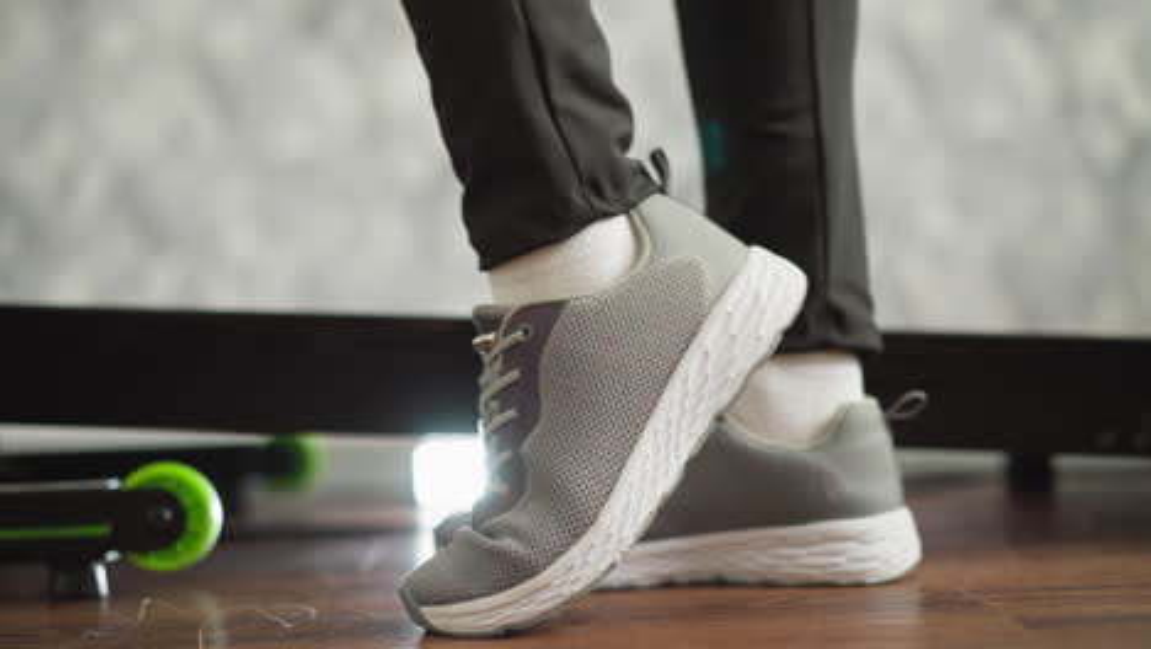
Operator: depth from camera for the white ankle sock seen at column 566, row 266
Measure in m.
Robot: The camera is 1.032 m from the white ankle sock seen at column 566, row 266.
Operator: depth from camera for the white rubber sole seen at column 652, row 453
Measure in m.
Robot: The camera is 1.024 m from the white rubber sole seen at column 652, row 453.
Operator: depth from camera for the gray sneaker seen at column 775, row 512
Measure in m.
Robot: The camera is 1.157 m from the gray sneaker seen at column 775, row 512.
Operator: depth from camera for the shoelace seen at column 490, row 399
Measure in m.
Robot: The camera is 1.058 m from the shoelace seen at column 490, row 399.
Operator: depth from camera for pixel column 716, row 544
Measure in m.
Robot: The camera is 1.171 m from pixel column 716, row 544.
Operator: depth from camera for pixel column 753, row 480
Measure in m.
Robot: The camera is 1.154 m from pixel column 753, row 480.
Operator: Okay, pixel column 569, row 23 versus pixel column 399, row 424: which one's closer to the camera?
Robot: Going with pixel column 569, row 23.
